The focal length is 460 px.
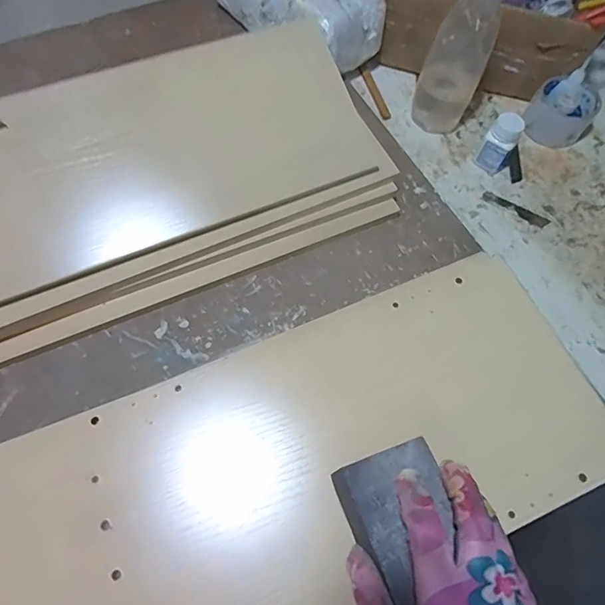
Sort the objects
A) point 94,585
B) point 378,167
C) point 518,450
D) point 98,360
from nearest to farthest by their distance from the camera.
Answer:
point 94,585
point 518,450
point 98,360
point 378,167

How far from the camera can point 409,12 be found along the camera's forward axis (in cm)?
64.6

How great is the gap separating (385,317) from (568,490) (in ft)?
0.60

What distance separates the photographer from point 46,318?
485mm

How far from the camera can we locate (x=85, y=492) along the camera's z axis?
324 mm

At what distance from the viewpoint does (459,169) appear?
64.2 cm

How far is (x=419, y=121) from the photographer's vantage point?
0.67 m

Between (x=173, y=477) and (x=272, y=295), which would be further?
(x=272, y=295)

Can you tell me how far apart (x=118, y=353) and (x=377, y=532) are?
0.33 meters

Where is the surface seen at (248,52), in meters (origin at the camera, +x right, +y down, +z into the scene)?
(-0.055, -0.255, 0.470)

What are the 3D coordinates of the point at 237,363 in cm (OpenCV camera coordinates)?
(-5.2, 4.9, 36.7)

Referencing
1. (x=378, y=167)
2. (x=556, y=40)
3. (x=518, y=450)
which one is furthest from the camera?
(x=556, y=40)

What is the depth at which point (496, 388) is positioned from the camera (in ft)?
1.22

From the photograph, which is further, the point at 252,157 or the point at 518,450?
the point at 252,157

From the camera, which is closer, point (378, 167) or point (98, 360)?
point (98, 360)

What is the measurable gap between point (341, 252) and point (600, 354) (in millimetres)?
322

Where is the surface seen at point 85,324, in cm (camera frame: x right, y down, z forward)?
(-23.2, 2.4, 49.1)

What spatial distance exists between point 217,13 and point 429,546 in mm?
801

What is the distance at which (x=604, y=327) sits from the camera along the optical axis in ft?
1.80

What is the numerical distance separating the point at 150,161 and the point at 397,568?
44.4 centimetres

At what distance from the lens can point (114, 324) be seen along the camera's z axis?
1.640 feet

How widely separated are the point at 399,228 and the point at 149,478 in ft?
1.32

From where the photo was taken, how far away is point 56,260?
19.58 inches
